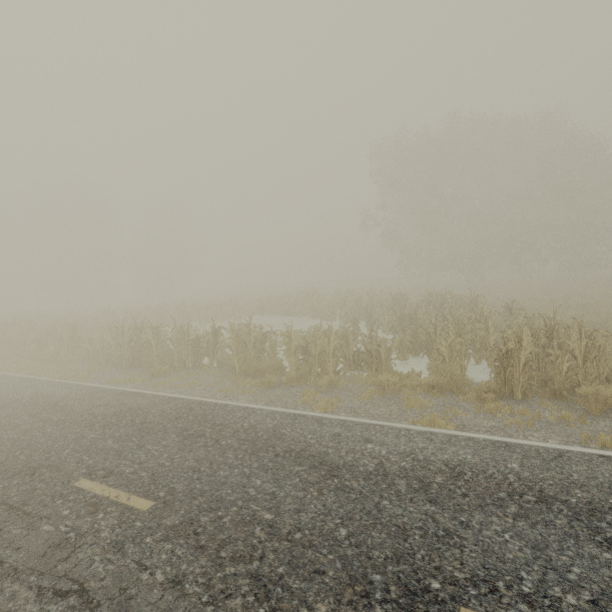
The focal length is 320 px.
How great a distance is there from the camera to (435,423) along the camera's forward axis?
22.0 ft

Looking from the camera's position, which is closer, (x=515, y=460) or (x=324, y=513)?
(x=324, y=513)

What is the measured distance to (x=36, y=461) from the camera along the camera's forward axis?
20.2 feet

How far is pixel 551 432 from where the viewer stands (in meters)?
6.17

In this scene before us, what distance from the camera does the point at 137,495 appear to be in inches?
194

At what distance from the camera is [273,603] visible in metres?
3.15

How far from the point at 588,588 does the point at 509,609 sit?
0.86 m

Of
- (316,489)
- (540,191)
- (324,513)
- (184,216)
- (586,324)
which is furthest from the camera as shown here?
(184,216)

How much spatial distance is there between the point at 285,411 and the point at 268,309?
772 inches

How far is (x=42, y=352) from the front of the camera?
1606 centimetres

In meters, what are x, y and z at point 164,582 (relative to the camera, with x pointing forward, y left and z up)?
(3.47, 1.55, -3.03)

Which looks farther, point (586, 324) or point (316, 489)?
point (586, 324)

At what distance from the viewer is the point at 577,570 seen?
3212 millimetres

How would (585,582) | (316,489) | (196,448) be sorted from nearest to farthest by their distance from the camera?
1. (585,582)
2. (316,489)
3. (196,448)

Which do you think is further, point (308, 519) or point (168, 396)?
point (168, 396)

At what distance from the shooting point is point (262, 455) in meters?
5.76

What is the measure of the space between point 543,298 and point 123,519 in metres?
24.5

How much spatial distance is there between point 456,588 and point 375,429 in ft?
11.0

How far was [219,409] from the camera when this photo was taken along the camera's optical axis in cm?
806

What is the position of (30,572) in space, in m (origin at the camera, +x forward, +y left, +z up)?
(3.75, 3.24, -3.14)
